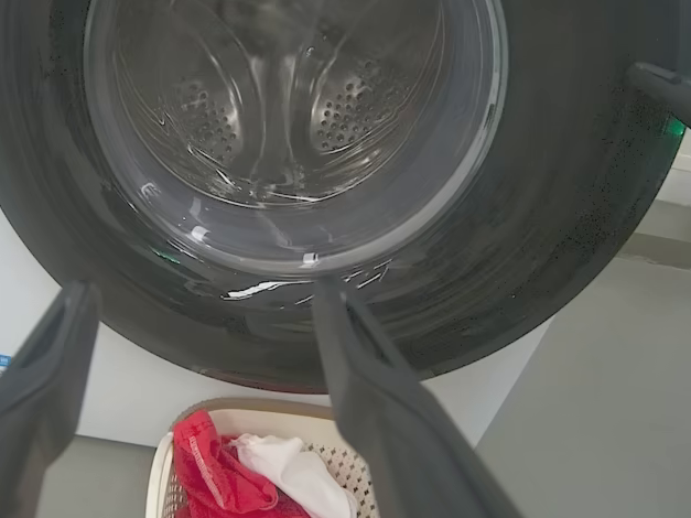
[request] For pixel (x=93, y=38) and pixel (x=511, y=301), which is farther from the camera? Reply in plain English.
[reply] pixel (x=511, y=301)
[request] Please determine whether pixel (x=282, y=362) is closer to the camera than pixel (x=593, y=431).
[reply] yes
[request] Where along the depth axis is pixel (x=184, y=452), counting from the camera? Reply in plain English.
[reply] 50.3 cm from the camera.
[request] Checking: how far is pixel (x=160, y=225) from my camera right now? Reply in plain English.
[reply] Approximately 46.9 cm.
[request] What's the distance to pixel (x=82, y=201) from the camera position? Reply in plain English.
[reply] 42.2 cm, roughly.
